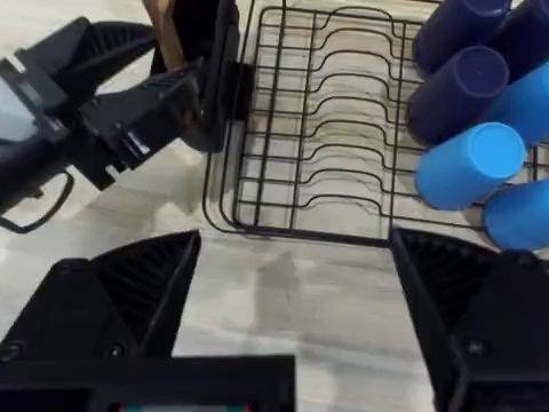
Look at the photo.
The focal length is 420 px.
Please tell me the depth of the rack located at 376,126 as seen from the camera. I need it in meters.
I'd say 0.482 meters.
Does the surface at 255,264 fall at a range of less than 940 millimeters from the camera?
yes
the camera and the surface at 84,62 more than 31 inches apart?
no
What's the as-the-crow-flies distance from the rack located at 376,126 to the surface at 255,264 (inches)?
approx 8.4 inches
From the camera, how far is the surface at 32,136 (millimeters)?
The depth is 274 millimeters.
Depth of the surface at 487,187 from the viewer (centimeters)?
Estimated at 37.9 centimeters.
